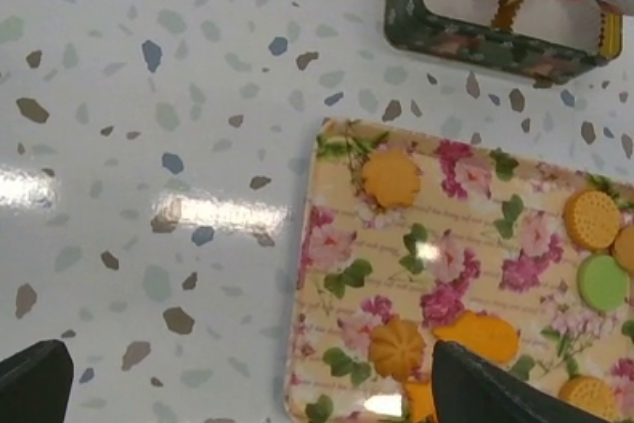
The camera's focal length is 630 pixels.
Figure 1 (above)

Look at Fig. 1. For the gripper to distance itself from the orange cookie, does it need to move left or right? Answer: Left
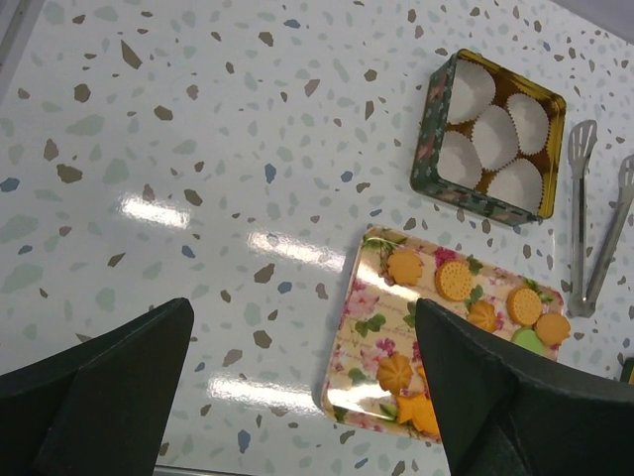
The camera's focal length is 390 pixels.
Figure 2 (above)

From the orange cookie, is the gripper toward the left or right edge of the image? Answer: Left
